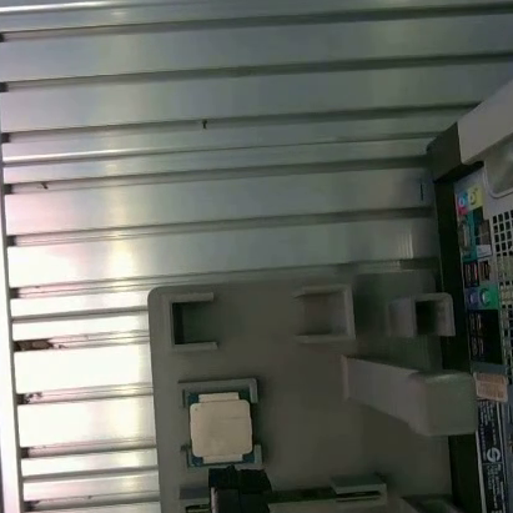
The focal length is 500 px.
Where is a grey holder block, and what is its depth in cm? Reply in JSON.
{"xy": [434, 401], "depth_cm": 22.9}
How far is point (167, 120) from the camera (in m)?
0.38
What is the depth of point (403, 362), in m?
0.37
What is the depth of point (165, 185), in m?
0.38
